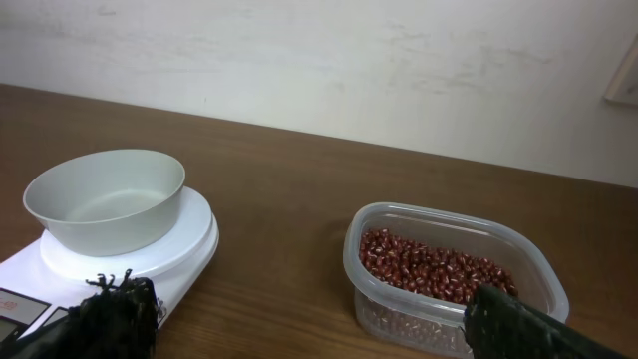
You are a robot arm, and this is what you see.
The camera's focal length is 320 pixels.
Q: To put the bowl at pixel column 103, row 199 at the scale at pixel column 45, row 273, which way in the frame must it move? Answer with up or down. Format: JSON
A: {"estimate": "down"}
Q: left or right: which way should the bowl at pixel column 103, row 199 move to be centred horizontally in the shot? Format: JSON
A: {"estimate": "right"}
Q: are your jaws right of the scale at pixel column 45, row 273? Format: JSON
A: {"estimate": true}
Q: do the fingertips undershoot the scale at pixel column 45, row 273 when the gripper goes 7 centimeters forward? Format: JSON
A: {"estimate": true}
